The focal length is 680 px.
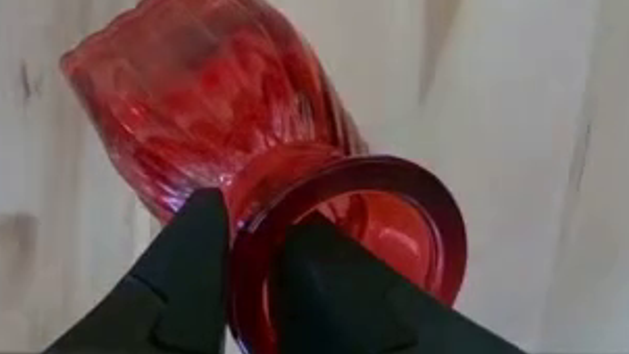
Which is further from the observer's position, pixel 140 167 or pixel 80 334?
pixel 140 167

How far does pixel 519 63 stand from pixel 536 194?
57mm

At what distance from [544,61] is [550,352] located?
0.131m

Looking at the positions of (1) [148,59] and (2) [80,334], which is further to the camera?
(1) [148,59]

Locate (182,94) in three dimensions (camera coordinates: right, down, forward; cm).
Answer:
(-2.5, -1.5, 12.5)

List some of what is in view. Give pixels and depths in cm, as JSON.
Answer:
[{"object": "red vase", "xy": [217, 125], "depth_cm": 11.9}]

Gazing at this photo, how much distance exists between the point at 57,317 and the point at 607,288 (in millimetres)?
239

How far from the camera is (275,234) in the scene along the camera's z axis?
0.093m

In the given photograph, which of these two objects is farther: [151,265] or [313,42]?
[313,42]

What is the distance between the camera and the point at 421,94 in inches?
11.13

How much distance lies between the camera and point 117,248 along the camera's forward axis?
259 mm

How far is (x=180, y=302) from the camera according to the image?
0.225 ft

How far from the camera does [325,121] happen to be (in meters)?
0.121

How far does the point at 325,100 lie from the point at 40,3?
0.152m

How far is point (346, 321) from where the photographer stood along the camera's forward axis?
0.069 metres

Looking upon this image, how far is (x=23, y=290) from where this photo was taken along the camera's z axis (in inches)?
9.91

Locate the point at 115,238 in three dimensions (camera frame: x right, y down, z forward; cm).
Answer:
(-7.8, 2.4, 25.8)

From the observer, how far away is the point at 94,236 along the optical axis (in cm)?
25.5
